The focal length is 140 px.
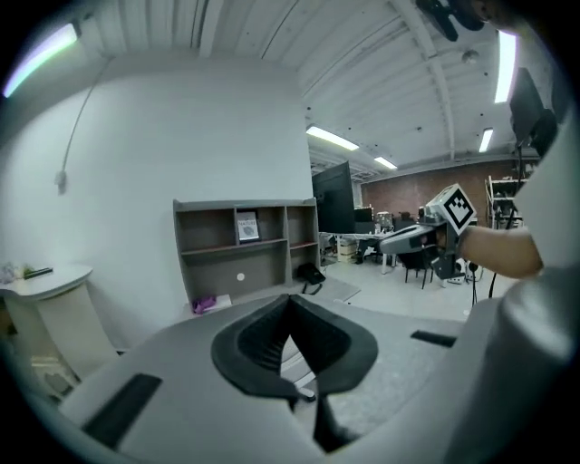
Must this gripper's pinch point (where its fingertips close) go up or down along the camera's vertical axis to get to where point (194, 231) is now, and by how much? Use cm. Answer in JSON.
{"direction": "up", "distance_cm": 4.8}

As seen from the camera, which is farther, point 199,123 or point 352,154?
point 352,154

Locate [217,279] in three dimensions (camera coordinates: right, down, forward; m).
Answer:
(-0.447, 0.312, 0.786)

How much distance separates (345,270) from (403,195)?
3975mm

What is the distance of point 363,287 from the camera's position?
1.988 meters

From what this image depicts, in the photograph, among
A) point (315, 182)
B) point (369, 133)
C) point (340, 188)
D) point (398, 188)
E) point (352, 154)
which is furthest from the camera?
point (398, 188)

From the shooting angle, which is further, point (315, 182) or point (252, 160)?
point (315, 182)

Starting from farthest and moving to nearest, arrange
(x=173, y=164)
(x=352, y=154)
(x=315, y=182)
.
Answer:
(x=352, y=154) > (x=315, y=182) > (x=173, y=164)

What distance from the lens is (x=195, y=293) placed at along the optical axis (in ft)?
2.284

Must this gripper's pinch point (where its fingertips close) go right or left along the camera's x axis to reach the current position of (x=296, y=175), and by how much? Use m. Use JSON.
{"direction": "right", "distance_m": 0.061}

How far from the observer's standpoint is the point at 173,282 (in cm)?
65.3

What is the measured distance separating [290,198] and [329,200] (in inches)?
23.43

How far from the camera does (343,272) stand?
272.2 cm

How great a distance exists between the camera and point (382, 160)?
282.9cm

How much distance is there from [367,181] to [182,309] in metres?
6.517

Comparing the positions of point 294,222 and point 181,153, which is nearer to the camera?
point 181,153

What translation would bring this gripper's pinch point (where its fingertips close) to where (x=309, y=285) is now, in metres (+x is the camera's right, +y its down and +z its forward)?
(0.139, 0.329, 0.786)

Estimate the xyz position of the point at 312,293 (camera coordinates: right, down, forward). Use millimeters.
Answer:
(149, 389, 796)

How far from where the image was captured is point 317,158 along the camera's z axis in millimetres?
3232

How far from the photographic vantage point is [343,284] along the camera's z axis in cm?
86.8

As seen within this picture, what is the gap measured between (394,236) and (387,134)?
3.591 m

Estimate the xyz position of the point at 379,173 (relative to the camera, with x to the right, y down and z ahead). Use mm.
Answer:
(3628, -2280, 4619)

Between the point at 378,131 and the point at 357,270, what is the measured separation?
304.3 centimetres

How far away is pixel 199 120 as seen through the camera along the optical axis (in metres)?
0.667

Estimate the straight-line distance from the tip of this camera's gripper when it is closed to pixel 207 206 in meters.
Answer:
0.795

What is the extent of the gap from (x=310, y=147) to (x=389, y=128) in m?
1.809

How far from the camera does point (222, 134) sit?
753 millimetres
